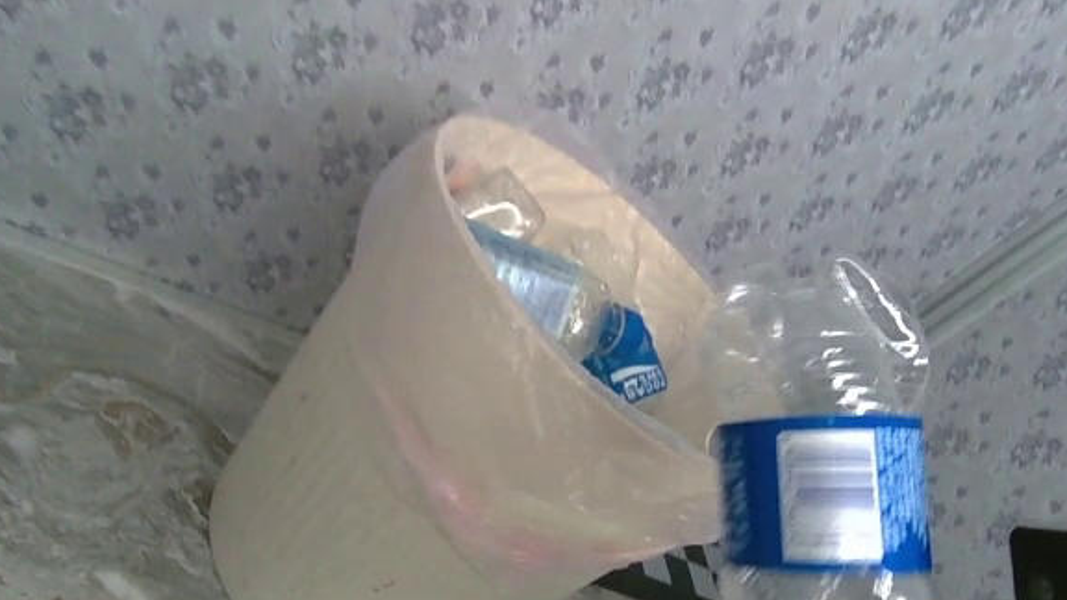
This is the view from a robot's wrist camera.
Would the blue label at (825, 491) be right of centre in a horizontally flipped copy of this image?
a) yes b) no
-> b)
If I push the blue label at (825, 491) from its left side, will it move away from the centre or toward the centre of the photo?
a) away from the centre b) toward the centre
-> a)
